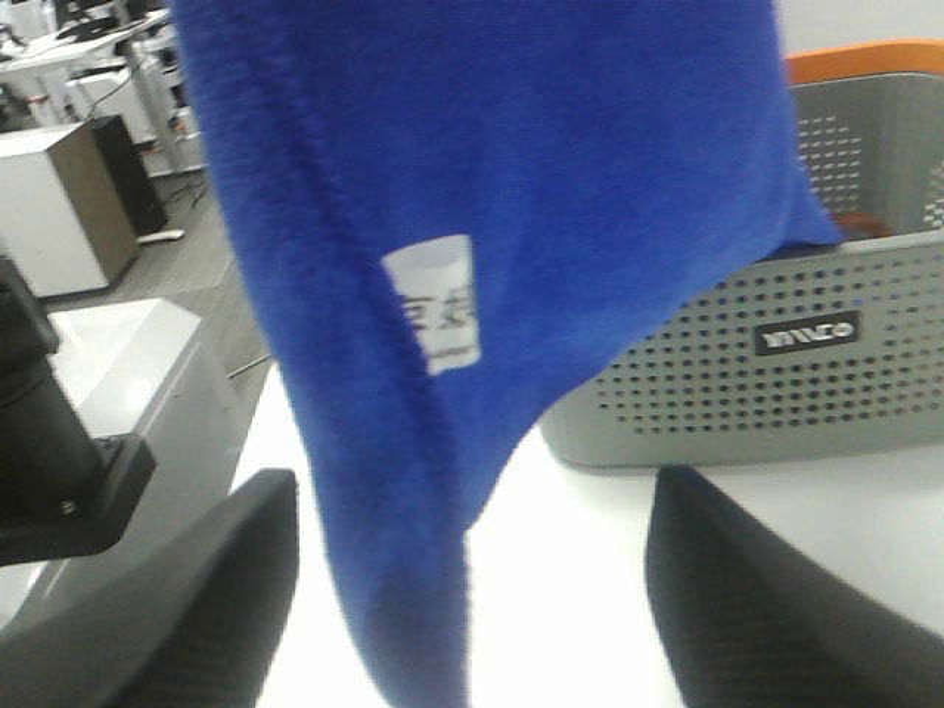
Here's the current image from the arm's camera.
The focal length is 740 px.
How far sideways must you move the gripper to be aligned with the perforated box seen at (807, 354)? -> Right: 19.9 centimetres.
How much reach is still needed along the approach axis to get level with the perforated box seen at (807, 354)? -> Around 28.8 centimetres.
